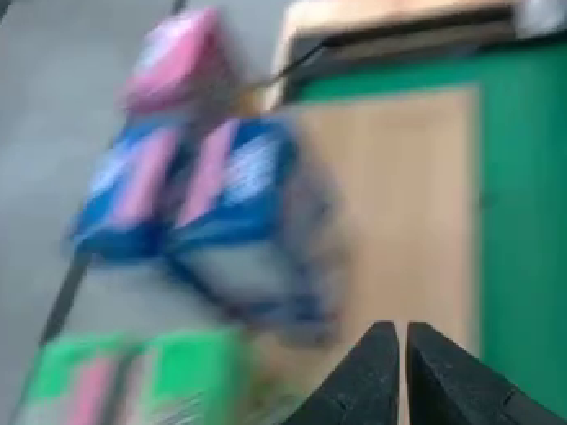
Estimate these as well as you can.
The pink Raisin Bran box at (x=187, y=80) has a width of 6.4 cm.
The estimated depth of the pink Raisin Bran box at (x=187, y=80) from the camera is 29.1 cm.
